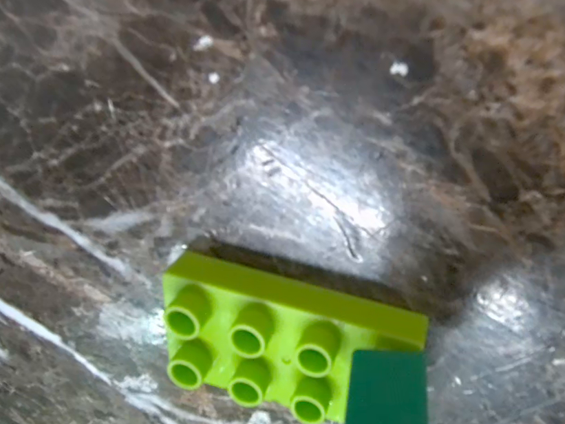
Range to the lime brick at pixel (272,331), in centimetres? The camera is 11.3 centimetres from the lime brick at pixel (272,331).
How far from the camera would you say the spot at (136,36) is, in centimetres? 10.5 centimetres.
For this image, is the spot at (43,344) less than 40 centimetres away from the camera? Yep.
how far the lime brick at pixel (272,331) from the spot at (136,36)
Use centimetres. They're about 6.7 centimetres apart.
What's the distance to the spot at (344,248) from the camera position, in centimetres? Looks like 10.8 centimetres.
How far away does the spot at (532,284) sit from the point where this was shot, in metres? The spot at (532,284) sits about 0.094 metres away.
